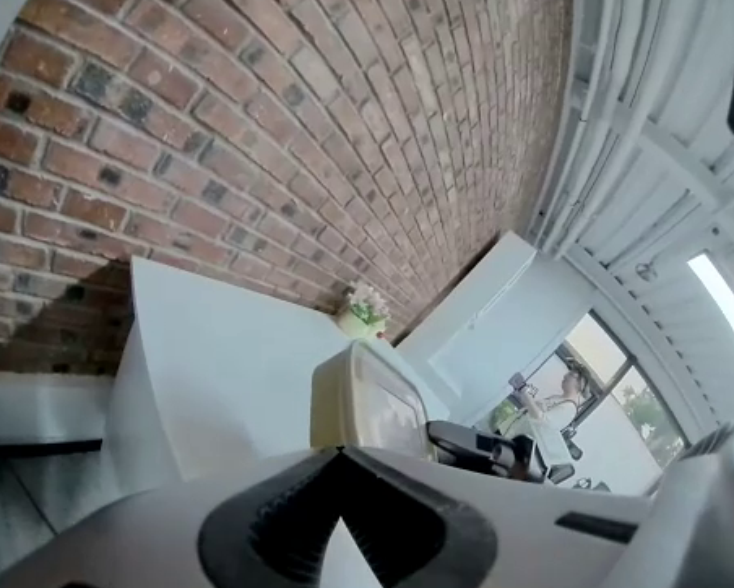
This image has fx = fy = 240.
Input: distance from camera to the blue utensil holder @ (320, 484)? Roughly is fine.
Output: The camera can't see the blue utensil holder from here.
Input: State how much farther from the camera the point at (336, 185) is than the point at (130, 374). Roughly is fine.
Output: The gap is 34 cm.
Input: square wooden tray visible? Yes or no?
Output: no
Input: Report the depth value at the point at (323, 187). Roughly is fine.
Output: It's 57 cm away.
